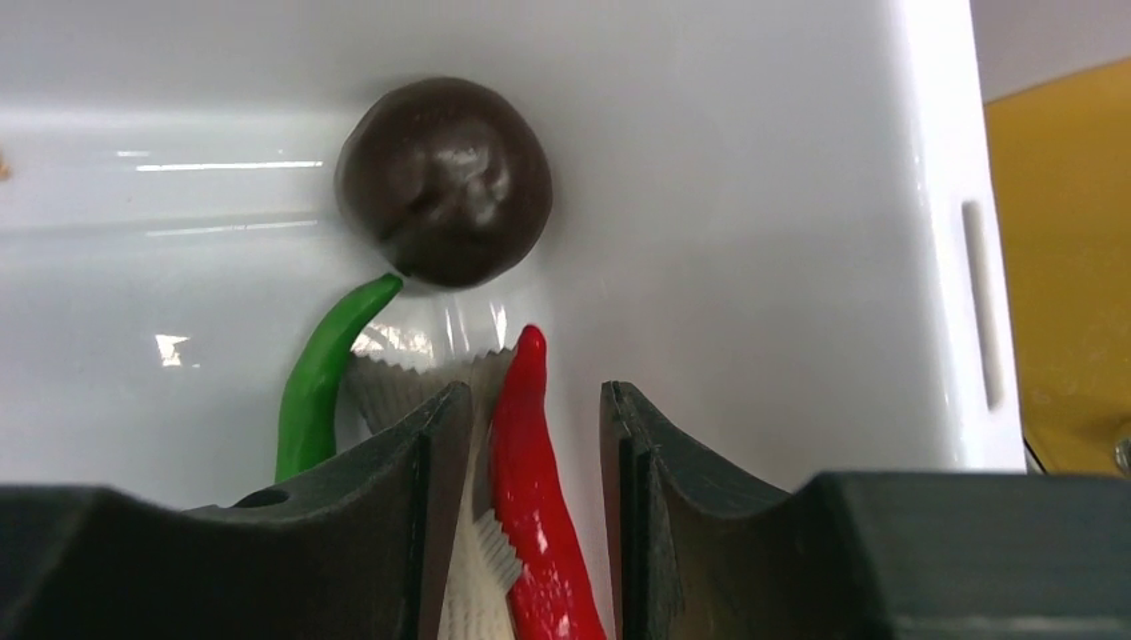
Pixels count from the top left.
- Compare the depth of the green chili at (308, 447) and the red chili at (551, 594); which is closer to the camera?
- The green chili, it seems.
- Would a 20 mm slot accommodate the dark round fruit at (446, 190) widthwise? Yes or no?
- No
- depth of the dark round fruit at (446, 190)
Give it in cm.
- Roughly 15.4 cm from the viewpoint.
